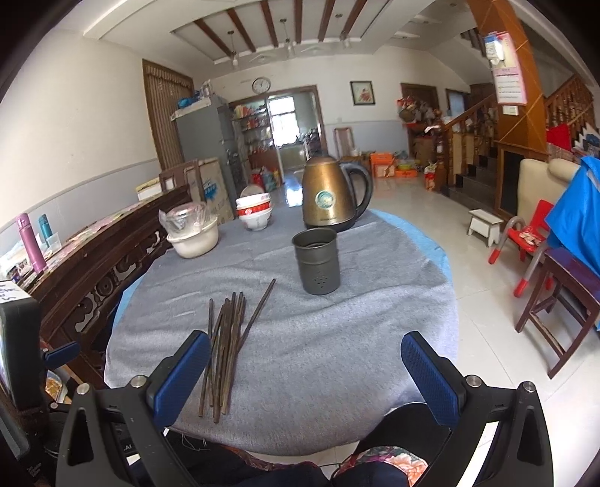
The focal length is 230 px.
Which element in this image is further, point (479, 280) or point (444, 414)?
point (479, 280)

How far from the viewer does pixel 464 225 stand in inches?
71.87

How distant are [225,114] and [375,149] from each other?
3.066m

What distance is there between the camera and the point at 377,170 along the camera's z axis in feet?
12.711

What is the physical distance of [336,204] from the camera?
605 millimetres

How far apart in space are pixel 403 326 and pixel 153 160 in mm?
2835

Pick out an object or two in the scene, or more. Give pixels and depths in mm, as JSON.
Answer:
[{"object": "grey tablecloth", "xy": [338, 345], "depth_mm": 314}, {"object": "bronze electric kettle", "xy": [330, 197], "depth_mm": 595}]

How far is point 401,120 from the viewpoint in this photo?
3.914 meters

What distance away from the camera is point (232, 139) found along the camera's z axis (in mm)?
3040

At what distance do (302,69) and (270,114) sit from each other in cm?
119.9

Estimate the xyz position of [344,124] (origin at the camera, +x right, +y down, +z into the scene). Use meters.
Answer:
(0.817, -2.836, 4.012)

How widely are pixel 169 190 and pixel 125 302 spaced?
2.158ft

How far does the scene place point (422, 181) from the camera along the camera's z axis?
3.438m

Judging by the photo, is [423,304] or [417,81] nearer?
[423,304]

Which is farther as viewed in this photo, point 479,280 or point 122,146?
point 122,146

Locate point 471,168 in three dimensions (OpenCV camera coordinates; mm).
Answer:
(2372, -1353, 2415)

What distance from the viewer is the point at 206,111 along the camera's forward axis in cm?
232.3

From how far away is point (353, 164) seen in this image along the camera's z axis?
23.54 inches
